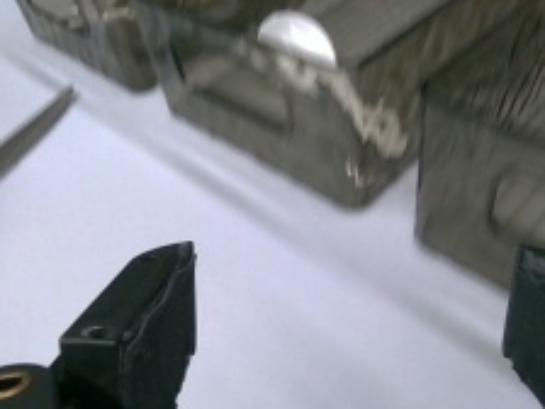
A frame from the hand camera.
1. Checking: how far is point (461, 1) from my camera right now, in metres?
about 0.23 m
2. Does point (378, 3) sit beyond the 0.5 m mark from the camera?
no
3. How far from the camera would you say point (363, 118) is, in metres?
about 0.22 m
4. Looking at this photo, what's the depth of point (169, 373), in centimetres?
about 8 cm
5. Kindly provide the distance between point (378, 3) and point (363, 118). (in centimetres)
about 21 cm
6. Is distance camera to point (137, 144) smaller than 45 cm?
yes
